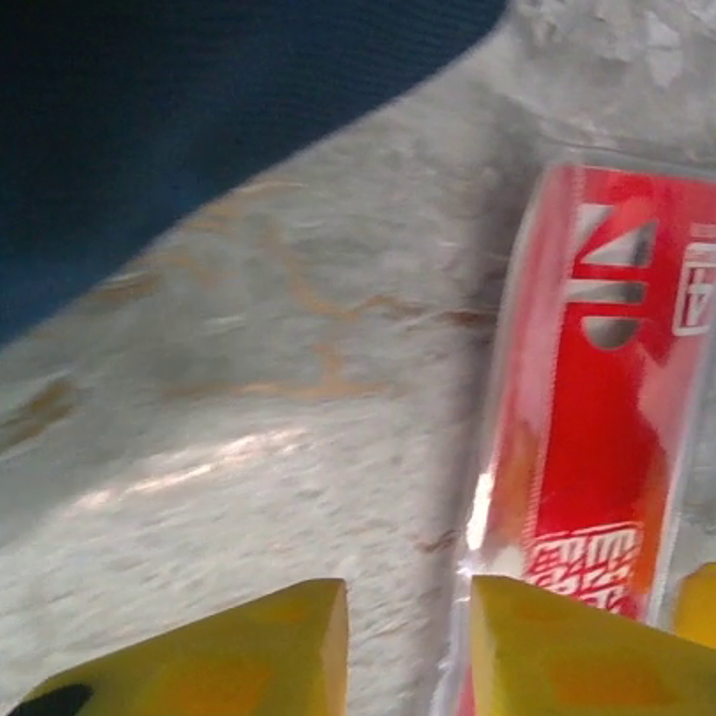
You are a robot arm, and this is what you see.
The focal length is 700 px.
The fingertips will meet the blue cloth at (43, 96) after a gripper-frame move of 1.7 inches left, 2.5 inches up and 0.8 inches forward.
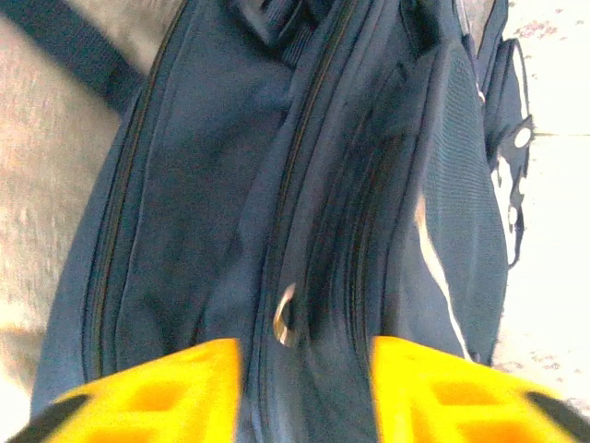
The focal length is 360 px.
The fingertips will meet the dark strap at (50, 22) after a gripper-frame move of 4.0 inches left, 3.2 inches up and 3.7 inches forward.
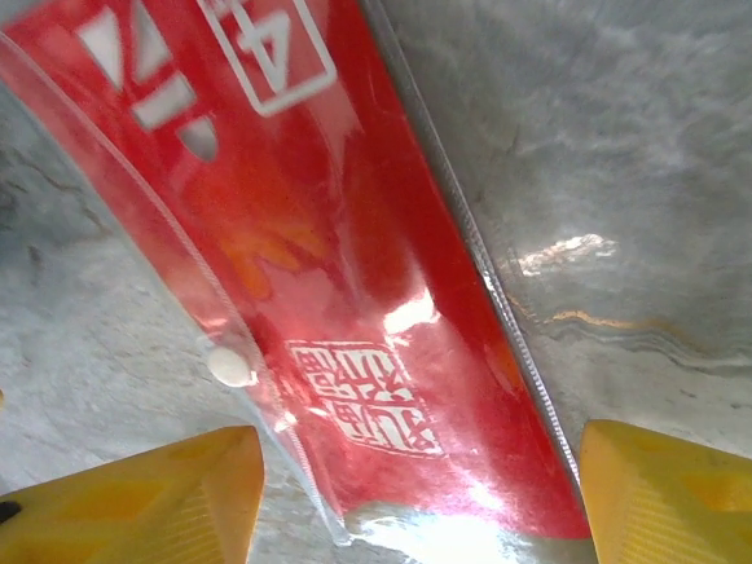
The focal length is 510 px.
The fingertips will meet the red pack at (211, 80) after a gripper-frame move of 1.5 inches left, 2.4 inches up and 1.0 inches forward.
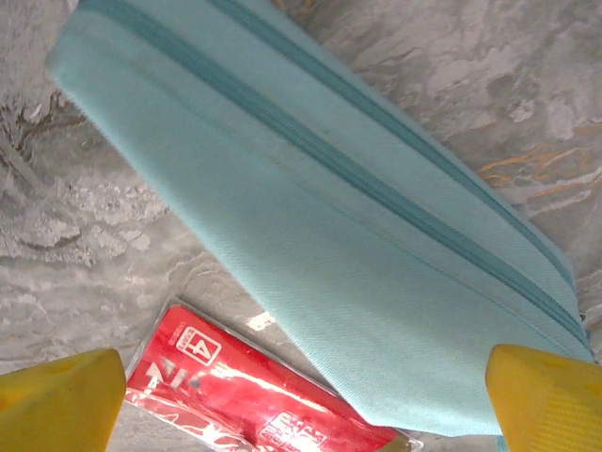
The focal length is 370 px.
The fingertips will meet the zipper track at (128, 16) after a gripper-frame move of 2.1 inches left, 3.2 inches up and 2.2 inches forward.
